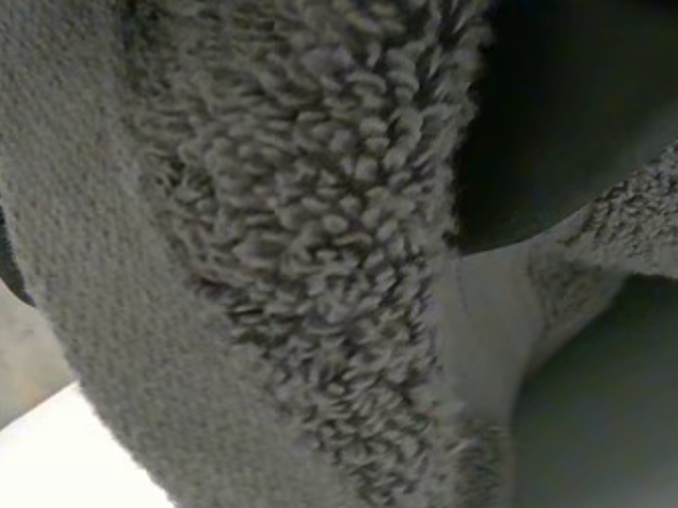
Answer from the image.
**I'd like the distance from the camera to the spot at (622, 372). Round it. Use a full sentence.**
The spot at (622, 372) lies at roughly 28 centimeters from the camera.

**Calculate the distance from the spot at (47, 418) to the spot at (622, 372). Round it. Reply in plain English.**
Straight-line distance, the spot at (47, 418) to the spot at (622, 372): 47 centimeters.

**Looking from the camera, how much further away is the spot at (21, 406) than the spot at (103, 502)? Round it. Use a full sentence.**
Seen from the camera, the spot at (21, 406) lies further off than the spot at (103, 502) by about 23 centimeters.

